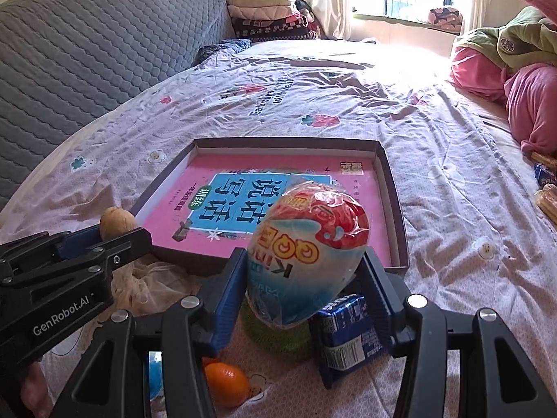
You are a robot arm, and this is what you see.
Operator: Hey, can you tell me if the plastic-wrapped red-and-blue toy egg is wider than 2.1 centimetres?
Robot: Yes
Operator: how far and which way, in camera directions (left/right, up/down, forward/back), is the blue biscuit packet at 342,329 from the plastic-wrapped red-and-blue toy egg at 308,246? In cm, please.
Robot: Right by 2.3 centimetres; down by 6.7 centimetres; forward by 4.7 centimetres
